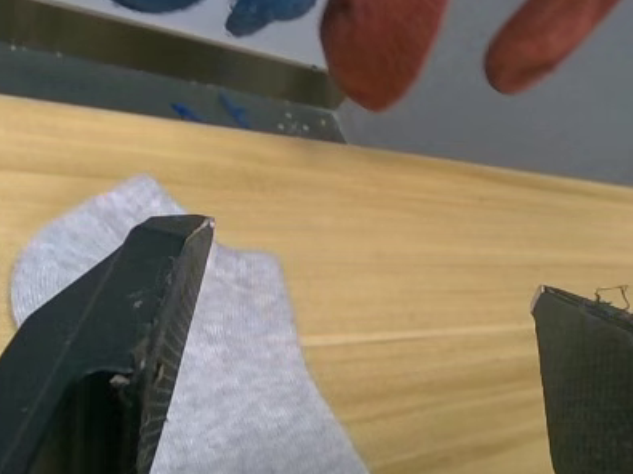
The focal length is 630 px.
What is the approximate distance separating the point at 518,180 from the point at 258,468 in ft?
0.976

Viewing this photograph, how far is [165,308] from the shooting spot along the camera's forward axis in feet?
0.237

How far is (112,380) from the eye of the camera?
63mm

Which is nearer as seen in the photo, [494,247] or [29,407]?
[29,407]

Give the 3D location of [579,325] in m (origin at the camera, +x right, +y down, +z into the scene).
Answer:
(0.037, 0.013, 0.089)

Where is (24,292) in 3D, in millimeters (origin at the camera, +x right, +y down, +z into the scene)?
(-96, 18, 209)

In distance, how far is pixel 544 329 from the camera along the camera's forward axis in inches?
3.91

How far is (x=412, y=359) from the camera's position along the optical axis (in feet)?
0.996

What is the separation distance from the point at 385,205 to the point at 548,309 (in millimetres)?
268

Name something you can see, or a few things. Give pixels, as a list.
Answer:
- grey sock (221, 388)

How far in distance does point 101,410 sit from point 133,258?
0.067 feet

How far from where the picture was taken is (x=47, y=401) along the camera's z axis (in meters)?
0.059

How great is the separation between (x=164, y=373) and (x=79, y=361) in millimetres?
13

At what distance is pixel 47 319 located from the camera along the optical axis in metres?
0.068

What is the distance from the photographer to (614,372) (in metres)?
0.078

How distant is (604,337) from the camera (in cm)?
8.2
